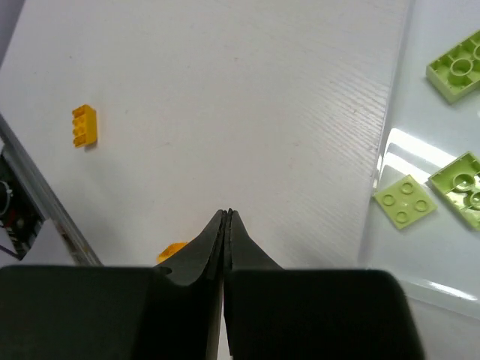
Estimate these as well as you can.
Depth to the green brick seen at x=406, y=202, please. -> About 22.5 centimetres.
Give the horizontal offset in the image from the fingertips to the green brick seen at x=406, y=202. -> 13.4 centimetres right.
